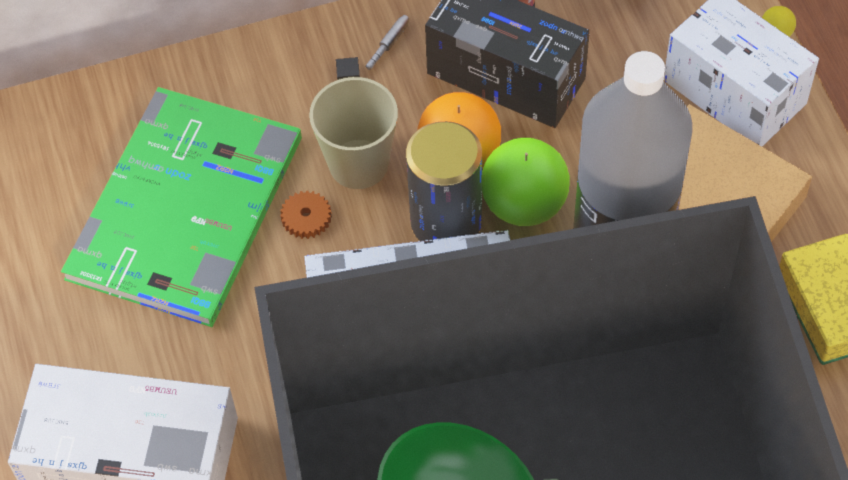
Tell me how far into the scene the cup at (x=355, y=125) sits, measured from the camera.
5.7 feet.
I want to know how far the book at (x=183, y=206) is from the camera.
5.6 feet.
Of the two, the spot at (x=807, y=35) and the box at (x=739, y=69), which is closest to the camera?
The box at (x=739, y=69).
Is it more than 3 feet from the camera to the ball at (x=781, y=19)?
Yes.
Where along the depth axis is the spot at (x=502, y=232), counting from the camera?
5.5 feet.
